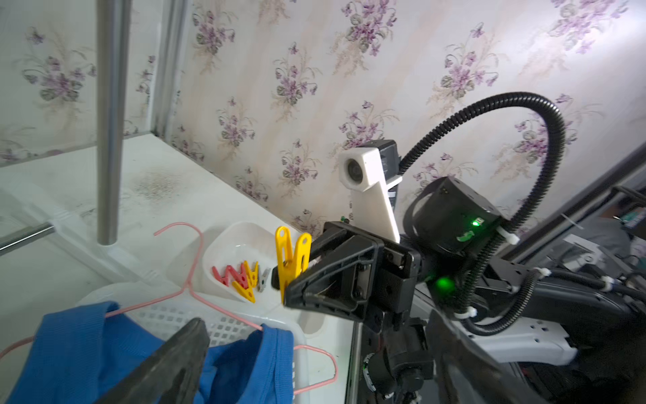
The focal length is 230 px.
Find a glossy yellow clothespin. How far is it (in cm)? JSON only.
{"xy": [292, 263], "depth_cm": 16.2}
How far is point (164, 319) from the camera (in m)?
0.29
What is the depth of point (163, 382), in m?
0.07
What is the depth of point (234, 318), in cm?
29.6
